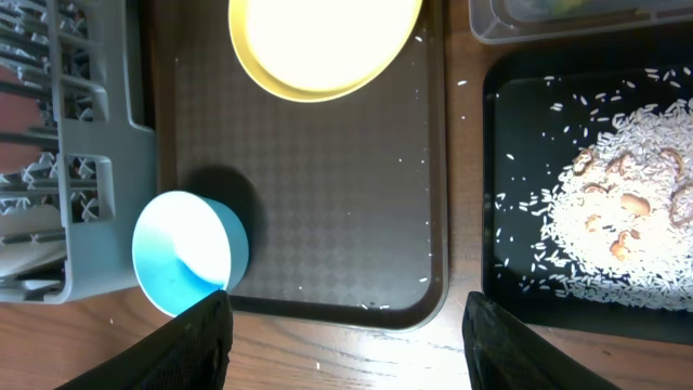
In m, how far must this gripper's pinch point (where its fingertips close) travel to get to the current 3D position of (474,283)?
0.221

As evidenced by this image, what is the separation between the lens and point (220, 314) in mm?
93

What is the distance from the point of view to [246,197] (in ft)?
1.167

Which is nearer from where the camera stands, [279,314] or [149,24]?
[279,314]

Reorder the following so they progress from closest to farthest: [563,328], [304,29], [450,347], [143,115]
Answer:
[563,328], [450,347], [304,29], [143,115]

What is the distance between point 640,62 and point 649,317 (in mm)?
176

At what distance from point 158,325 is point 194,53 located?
30.8 cm

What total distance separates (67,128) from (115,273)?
14.3 centimetres

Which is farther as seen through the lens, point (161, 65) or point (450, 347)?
point (161, 65)

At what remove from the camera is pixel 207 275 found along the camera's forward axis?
1.226 feet

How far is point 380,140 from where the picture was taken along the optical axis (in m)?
0.307

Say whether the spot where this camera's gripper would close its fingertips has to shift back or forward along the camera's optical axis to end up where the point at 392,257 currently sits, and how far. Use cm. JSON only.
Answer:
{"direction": "forward", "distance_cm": 21.1}

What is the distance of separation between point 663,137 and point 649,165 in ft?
0.066

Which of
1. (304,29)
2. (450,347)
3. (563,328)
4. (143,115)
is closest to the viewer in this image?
(563,328)

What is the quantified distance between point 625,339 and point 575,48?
0.700 feet

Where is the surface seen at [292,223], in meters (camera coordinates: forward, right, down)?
(0.338, -0.048, 0.029)

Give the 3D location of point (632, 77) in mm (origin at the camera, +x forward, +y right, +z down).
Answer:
(243, 202, -81)

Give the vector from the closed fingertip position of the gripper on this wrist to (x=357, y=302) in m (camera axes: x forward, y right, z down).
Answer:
(0.223, 0.013, 0.064)

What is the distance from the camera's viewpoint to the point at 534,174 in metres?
0.266

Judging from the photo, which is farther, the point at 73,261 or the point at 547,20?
the point at 73,261

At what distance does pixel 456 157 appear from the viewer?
0.939ft

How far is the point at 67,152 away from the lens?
31.0cm

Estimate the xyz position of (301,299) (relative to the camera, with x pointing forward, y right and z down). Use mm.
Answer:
(337, -40, 102)

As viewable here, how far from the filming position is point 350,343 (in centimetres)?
32.3

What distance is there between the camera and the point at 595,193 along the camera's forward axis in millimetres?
250

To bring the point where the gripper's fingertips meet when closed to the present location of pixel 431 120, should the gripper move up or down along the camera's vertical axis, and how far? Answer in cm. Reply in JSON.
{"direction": "up", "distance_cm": 9.5}

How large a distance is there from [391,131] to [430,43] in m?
0.078
